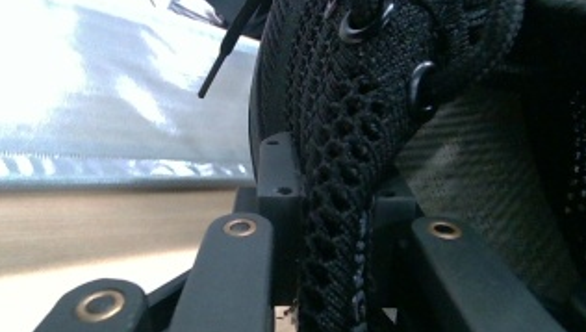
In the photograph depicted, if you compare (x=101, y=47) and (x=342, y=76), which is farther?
(x=101, y=47)

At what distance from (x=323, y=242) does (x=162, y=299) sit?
1.24 inches

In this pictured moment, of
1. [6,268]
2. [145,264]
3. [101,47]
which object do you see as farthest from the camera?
[101,47]

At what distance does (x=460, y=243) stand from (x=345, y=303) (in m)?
0.024

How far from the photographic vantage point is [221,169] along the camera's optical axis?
0.358m

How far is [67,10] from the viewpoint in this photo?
0.390m

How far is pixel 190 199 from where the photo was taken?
1.026 feet

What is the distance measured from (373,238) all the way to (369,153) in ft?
0.057

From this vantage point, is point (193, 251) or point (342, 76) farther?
point (193, 251)

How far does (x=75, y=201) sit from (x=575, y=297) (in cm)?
26.5

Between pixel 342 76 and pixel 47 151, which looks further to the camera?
pixel 47 151

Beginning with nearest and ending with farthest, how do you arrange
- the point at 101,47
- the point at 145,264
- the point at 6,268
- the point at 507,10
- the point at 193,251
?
the point at 507,10 < the point at 6,268 < the point at 145,264 < the point at 193,251 < the point at 101,47

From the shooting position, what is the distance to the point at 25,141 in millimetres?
261

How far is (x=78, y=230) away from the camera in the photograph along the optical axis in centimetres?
24.2

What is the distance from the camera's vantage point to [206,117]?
0.402m

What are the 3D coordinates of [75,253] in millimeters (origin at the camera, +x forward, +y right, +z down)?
(231, -126, 51)

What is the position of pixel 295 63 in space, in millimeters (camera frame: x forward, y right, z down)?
(115, 1, -29)

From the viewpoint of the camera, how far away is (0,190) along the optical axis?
0.231 metres

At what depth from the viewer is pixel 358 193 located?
80 mm

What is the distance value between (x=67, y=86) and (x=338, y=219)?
0.316 m

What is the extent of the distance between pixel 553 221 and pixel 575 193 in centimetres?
1.6

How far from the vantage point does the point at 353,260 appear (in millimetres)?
78

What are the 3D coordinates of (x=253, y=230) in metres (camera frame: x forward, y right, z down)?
(0.077, -0.008, 0.013)
